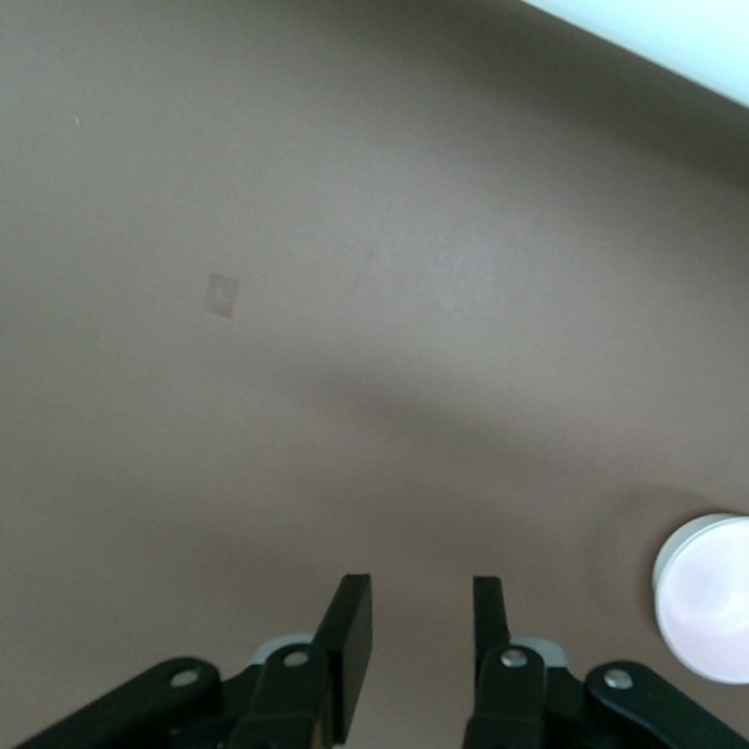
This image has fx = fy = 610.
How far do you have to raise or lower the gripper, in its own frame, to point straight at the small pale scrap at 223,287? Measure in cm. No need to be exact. 11 centimetres up
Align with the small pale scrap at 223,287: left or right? left
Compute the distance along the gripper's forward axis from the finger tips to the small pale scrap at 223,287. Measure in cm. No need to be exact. 30 centimetres
